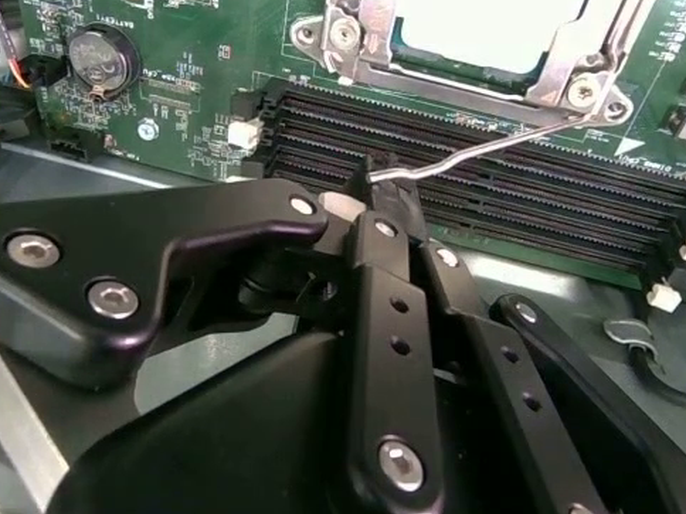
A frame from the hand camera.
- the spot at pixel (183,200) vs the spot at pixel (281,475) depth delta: 32 millimeters
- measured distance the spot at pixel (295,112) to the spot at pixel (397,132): 34 millimeters
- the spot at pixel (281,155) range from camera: 188 millimeters
